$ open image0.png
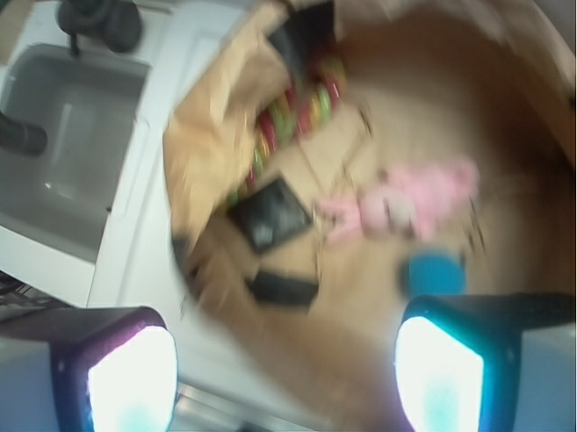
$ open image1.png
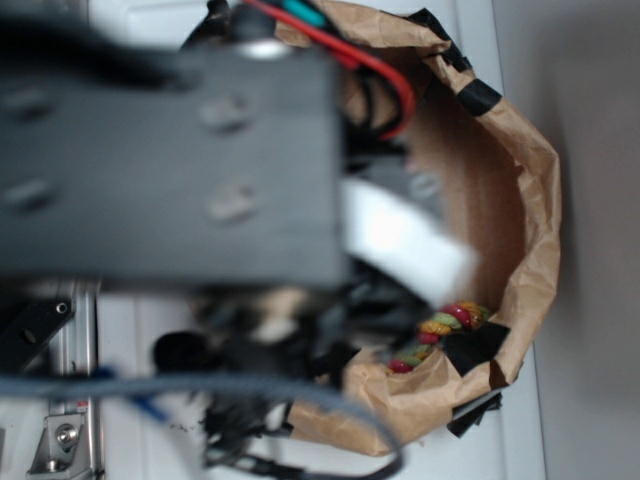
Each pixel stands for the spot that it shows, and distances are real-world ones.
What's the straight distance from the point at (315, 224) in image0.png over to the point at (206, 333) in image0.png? approximately 13.3 cm
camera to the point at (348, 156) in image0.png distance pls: approximately 24.4 cm
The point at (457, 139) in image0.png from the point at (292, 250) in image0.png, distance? approximately 16.3 cm
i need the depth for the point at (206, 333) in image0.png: approximately 25.6 cm
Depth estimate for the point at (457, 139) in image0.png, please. approximately 23.6 cm
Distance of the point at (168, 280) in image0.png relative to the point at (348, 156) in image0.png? approximately 19.1 cm
